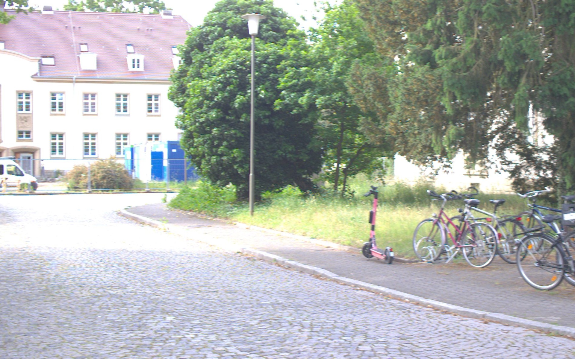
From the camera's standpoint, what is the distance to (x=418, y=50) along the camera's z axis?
22.2m

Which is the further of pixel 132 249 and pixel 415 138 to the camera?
pixel 415 138

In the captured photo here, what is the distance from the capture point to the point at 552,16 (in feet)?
68.8

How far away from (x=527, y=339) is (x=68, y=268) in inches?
320

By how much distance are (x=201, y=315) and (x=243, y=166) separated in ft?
63.7

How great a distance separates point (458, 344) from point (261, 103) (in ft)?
60.7

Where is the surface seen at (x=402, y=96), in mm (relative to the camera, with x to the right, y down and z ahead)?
(2660, -1793, 23339)

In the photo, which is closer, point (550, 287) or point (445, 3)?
point (550, 287)

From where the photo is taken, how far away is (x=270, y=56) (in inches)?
1175

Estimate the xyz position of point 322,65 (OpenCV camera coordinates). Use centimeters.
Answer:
(111, -326, 3061)

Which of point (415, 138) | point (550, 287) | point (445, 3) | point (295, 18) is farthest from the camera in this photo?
point (295, 18)

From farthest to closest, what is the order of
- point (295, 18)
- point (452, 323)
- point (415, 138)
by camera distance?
1. point (295, 18)
2. point (415, 138)
3. point (452, 323)

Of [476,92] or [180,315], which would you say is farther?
[476,92]

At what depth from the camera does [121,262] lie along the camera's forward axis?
1647 centimetres

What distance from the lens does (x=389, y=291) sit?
1324cm

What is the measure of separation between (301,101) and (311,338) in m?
20.0

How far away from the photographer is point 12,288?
13.2 metres

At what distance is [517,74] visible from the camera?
2063cm

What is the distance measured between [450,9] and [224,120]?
30.6ft

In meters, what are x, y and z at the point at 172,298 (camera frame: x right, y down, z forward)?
(-1.32, 1.42, 11.98)

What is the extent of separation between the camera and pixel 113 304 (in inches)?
448

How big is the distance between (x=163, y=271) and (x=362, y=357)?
725 centimetres

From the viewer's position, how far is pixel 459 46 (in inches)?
886
